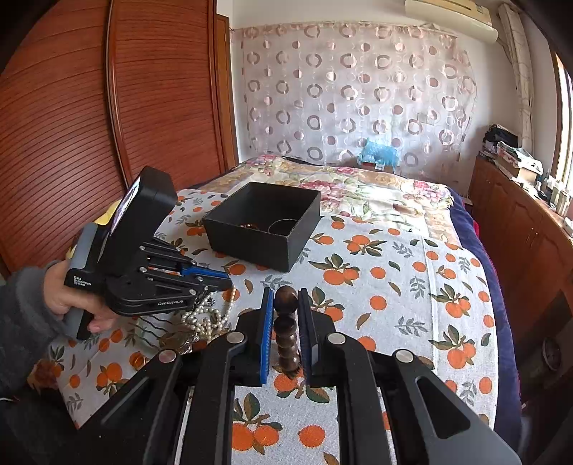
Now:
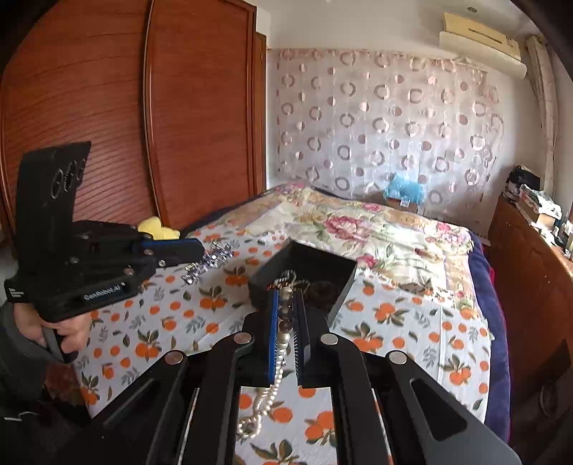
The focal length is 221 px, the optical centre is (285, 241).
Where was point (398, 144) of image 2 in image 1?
[368, 110]
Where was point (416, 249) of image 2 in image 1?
[394, 205]
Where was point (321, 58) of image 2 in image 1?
[285, 33]
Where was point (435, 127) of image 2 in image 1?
[405, 91]
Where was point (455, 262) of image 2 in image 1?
[436, 216]
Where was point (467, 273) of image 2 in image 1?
[450, 225]
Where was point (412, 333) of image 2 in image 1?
[393, 263]
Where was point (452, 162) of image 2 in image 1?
[425, 124]
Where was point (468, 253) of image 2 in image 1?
[449, 207]
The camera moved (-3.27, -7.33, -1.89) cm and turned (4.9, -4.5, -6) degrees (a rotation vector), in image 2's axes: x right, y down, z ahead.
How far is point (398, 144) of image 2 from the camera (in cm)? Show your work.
In image 1: (368, 110)
Lens distortion: too large to triangulate
Estimated depth ~ 167.3 cm
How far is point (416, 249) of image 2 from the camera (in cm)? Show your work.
In image 1: (394, 205)
Lens distortion: too large to triangulate
Estimated depth ~ 97.2 cm
